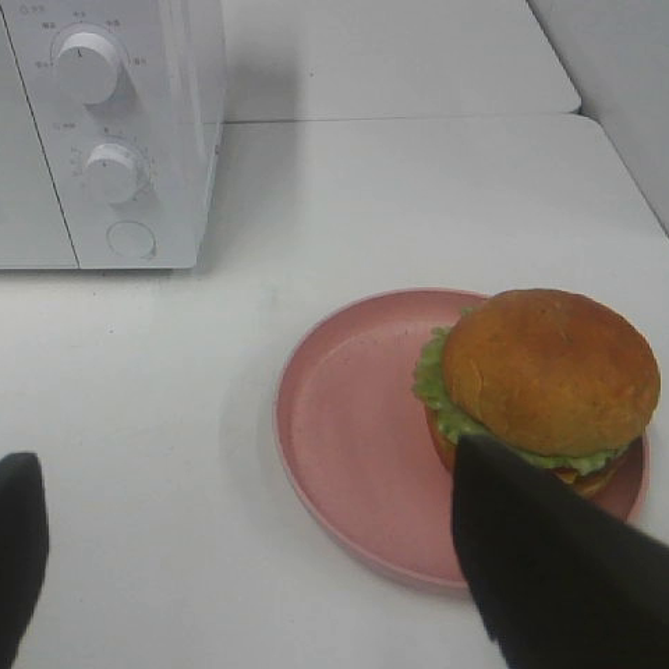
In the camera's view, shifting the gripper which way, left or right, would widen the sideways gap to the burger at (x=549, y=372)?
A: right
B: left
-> B
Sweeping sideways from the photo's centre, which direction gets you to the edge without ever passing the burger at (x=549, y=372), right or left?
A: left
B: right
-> A
